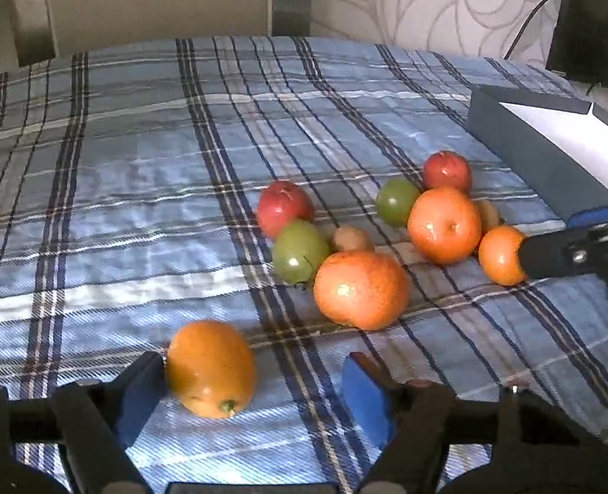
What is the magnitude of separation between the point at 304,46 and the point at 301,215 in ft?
0.992

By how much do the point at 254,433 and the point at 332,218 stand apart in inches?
5.46

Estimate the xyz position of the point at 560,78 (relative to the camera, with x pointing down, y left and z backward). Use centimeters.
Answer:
(-26.2, -40.9, -57.4)

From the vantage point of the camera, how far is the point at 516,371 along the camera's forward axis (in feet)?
0.548

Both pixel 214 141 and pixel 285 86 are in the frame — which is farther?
pixel 285 86

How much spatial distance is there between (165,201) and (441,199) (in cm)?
15.5

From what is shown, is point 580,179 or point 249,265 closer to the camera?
point 249,265

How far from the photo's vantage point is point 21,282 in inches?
7.54

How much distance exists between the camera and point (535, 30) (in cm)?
68.6

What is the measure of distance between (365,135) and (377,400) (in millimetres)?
262

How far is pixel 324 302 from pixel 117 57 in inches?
13.63

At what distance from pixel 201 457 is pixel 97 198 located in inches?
7.14

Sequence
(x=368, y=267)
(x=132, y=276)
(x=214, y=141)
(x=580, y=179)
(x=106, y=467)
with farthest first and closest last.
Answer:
1. (x=214, y=141)
2. (x=580, y=179)
3. (x=132, y=276)
4. (x=368, y=267)
5. (x=106, y=467)

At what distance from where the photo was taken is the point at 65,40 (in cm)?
46.0

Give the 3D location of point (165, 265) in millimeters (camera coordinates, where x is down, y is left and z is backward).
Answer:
(9, 68, -211)

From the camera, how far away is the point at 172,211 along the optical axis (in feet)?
0.796

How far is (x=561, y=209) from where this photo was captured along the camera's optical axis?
0.267 meters

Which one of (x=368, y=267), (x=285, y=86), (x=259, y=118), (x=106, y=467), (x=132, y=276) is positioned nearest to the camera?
(x=106, y=467)

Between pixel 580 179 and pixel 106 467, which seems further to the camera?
pixel 580 179

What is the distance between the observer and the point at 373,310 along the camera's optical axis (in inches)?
6.74

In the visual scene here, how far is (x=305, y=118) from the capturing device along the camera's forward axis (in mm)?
353

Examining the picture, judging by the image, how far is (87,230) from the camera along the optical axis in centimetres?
22.6

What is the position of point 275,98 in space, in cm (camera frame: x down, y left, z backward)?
(-13.3, 2.4, -38.0)
